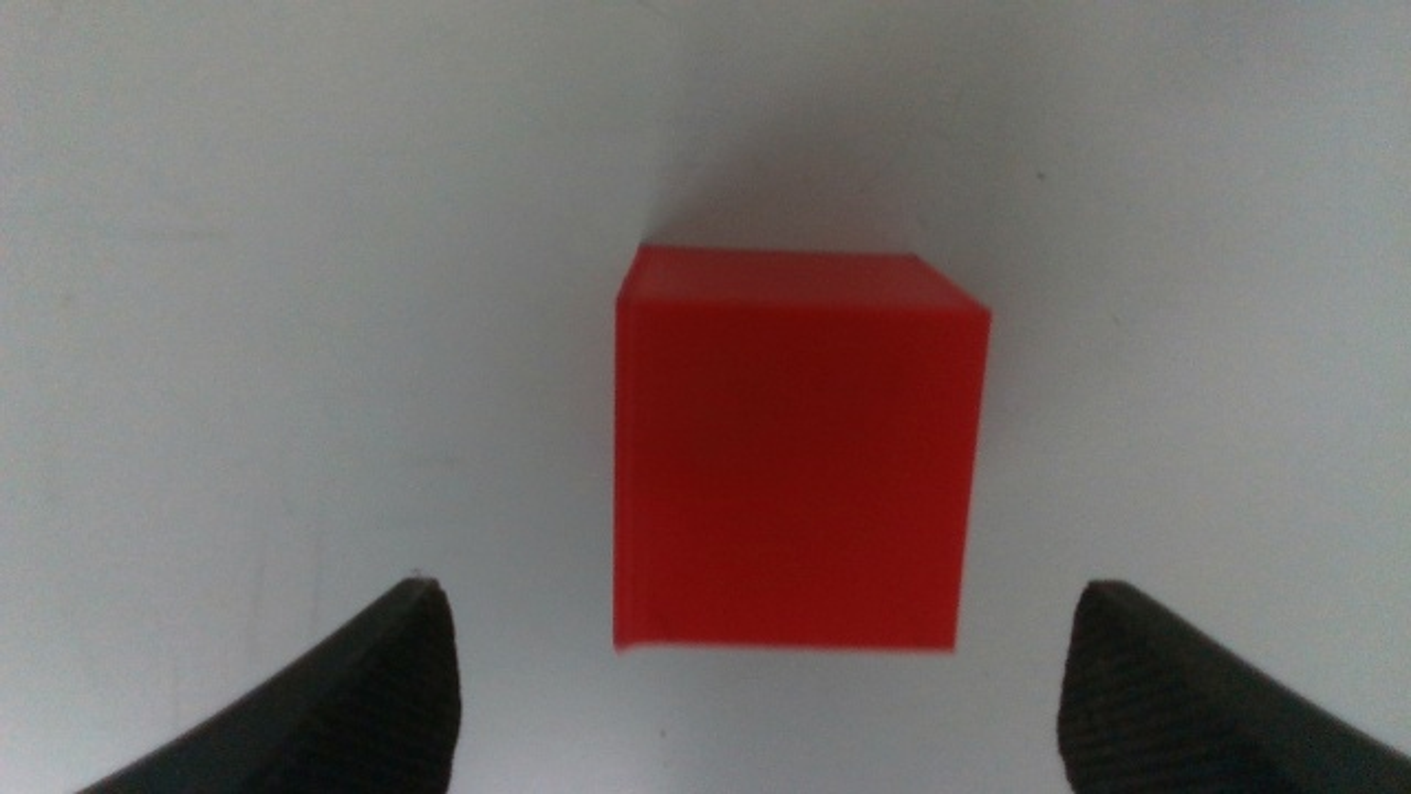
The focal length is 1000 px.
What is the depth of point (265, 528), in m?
0.19
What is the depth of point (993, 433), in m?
0.18
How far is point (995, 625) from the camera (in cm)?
19.4
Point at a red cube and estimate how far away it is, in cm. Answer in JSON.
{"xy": [796, 451], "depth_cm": 13.8}
